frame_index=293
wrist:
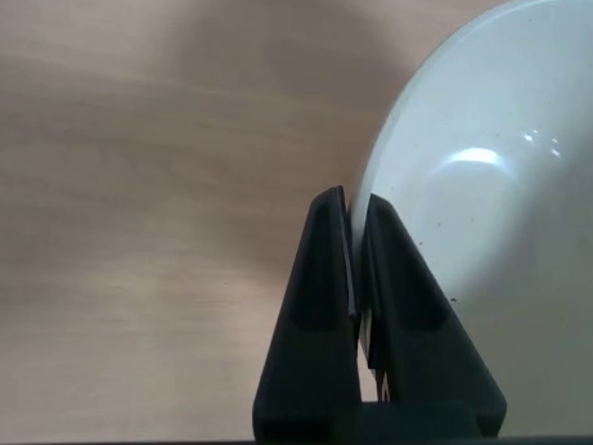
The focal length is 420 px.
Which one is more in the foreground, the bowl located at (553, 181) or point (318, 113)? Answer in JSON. {"answer": "bowl located at (553, 181)"}
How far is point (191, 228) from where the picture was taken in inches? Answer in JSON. {"answer_in": 7.0}
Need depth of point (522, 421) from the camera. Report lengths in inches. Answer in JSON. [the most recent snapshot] {"answer_in": 5.4}
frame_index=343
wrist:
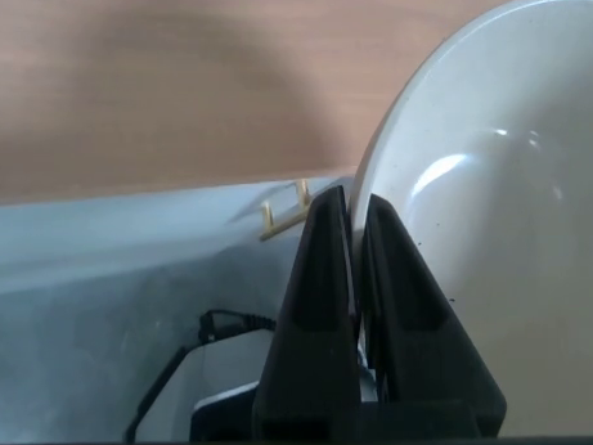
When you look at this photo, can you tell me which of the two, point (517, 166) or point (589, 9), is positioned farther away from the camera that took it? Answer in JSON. {"answer": "point (517, 166)"}
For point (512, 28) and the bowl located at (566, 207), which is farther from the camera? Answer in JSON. {"answer": "bowl located at (566, 207)"}
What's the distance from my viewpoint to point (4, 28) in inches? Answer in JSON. {"answer_in": 7.2}
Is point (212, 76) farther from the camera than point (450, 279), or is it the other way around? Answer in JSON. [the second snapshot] {"answer": "point (212, 76)"}
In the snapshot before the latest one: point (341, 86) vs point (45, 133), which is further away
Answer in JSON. {"answer": "point (341, 86)"}
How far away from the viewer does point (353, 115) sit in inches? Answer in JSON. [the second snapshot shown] {"answer_in": 9.9}
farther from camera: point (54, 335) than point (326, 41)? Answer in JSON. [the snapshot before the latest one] {"answer": false}
